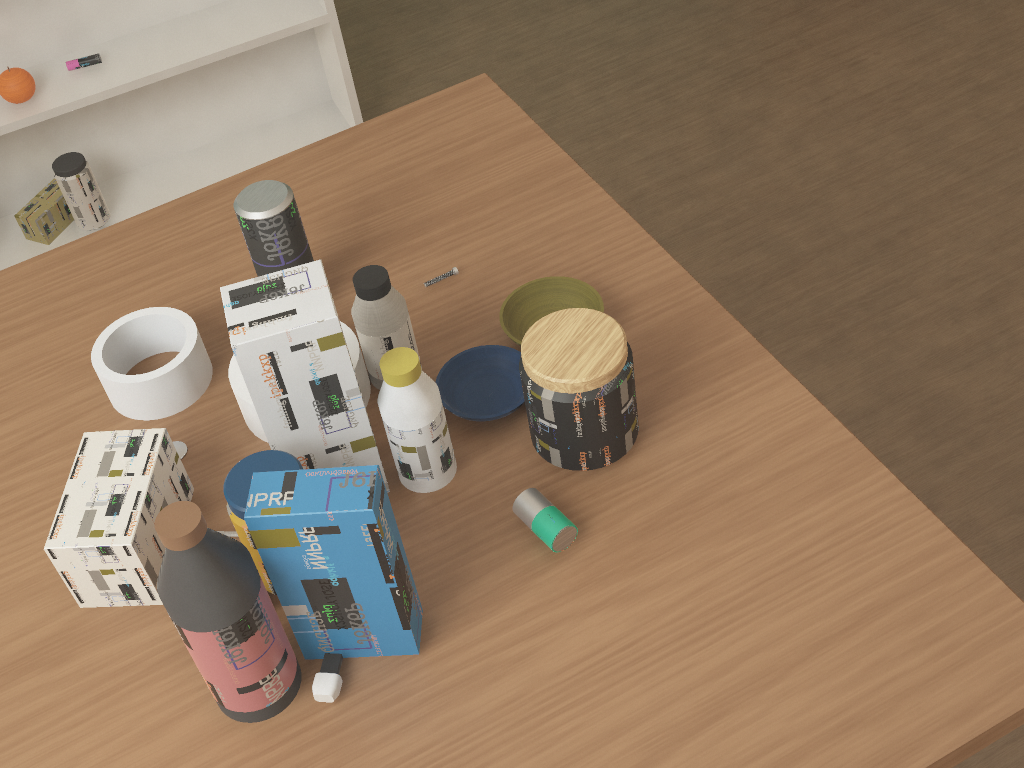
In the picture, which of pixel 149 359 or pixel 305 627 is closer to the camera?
pixel 305 627

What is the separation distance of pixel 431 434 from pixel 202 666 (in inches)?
9.84

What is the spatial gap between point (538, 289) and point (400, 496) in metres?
0.243

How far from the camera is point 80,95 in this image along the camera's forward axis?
8.322 feet

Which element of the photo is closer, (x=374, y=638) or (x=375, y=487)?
(x=375, y=487)

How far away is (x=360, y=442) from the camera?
1051 millimetres

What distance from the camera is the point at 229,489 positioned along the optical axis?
97.9 centimetres

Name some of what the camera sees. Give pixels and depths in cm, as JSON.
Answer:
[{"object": "plug", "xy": [328, 679], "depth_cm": 96.9}]

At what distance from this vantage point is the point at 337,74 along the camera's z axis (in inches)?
109.58

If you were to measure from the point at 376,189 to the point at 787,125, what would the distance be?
1544 mm

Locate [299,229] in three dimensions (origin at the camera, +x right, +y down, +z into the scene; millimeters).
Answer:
(-188, -137, 1193)

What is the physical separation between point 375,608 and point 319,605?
3.9 centimetres

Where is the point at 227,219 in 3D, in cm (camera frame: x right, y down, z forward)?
(-29.1, -16.8, 137.9)

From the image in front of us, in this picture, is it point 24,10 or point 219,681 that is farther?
point 24,10

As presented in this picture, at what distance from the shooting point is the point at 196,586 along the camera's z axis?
2.830 feet

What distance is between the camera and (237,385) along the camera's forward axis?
1140 millimetres

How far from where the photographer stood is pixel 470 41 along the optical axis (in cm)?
308.6

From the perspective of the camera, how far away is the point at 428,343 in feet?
3.989
